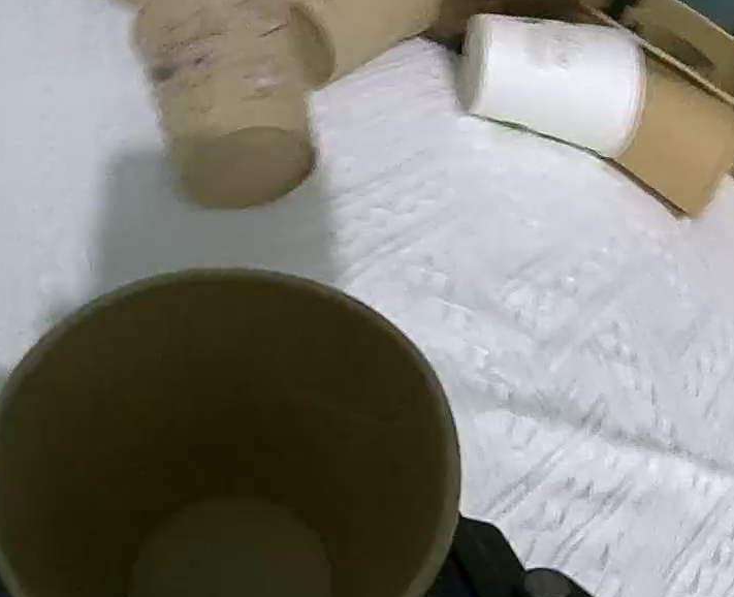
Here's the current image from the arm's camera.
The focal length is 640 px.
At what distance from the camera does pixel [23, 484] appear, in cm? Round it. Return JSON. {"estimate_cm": 9}
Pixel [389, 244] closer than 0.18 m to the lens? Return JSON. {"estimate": false}
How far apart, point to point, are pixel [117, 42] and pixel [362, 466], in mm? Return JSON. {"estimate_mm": 268}
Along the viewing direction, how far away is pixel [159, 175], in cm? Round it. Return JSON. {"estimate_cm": 25}
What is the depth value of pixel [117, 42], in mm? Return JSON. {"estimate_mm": 289}
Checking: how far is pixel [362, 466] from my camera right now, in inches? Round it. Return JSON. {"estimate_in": 5}
